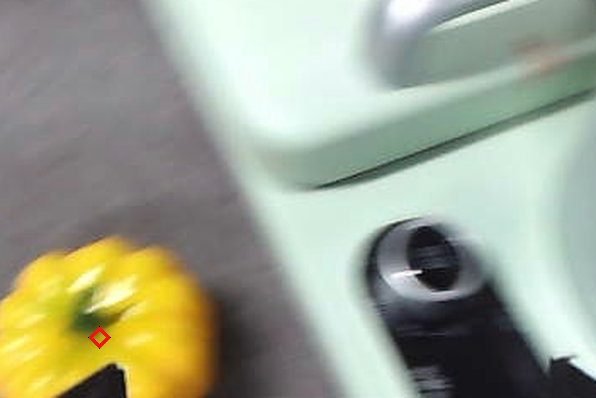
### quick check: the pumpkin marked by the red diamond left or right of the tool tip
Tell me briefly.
Left, that's it.

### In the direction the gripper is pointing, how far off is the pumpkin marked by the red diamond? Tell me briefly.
Around 131 mm to go.

